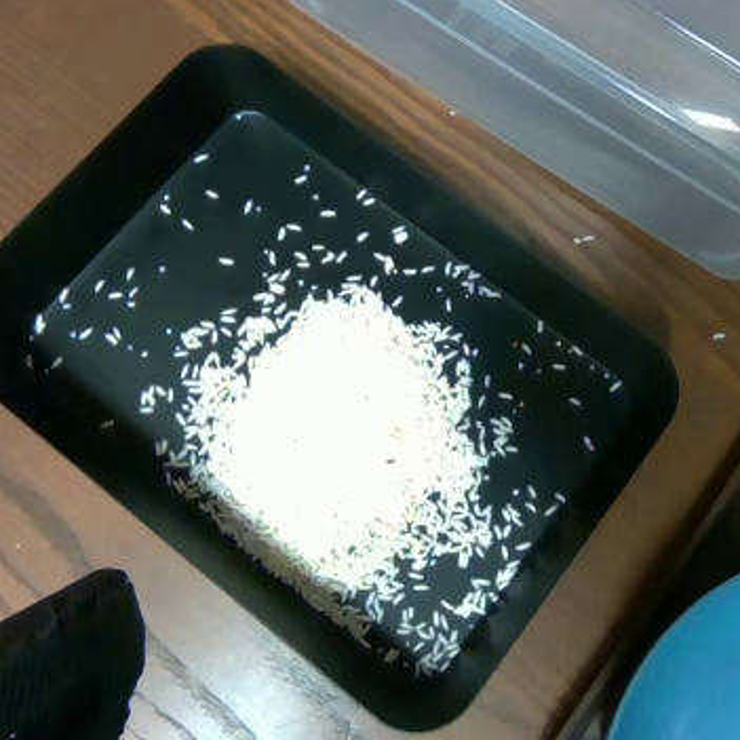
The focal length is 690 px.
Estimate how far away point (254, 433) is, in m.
0.314
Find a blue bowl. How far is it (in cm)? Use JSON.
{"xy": [715, 688], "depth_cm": 29.3}
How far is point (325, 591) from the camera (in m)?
0.301
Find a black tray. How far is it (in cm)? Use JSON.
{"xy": [224, 87], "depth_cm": 33.1}
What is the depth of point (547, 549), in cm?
30.8
